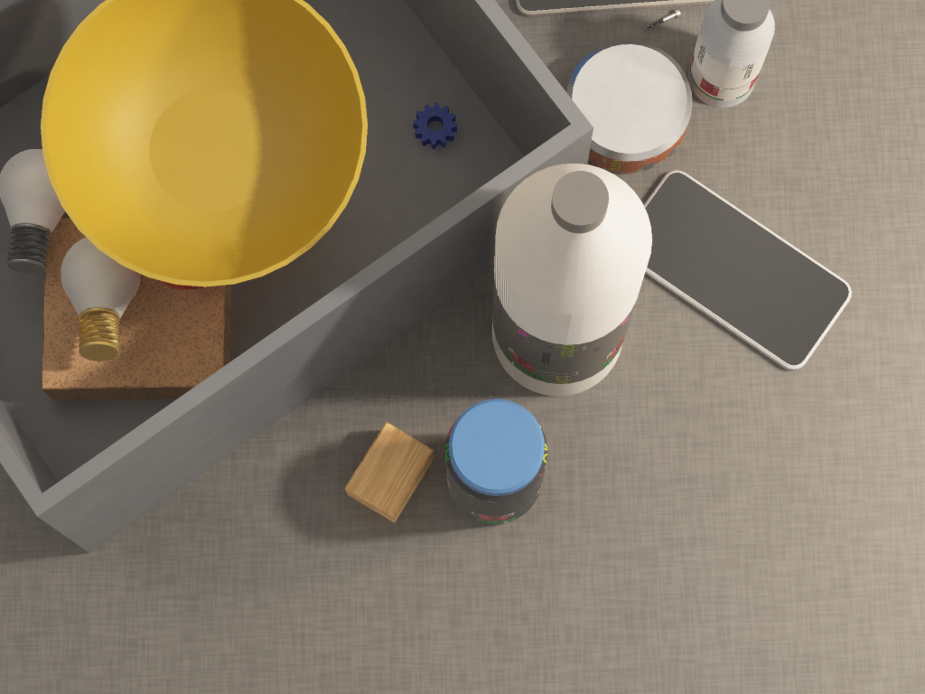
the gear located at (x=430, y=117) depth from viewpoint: 1.43 m.
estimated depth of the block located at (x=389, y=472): 1.36 m.
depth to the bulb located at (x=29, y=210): 1.35 m.
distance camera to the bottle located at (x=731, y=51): 1.35 m.
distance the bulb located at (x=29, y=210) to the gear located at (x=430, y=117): 0.28 m.
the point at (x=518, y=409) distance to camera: 1.27 m.
